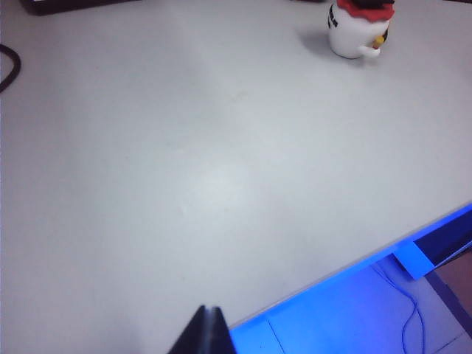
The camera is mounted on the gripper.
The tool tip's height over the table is 7cm.
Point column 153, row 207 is 0cm above the table.
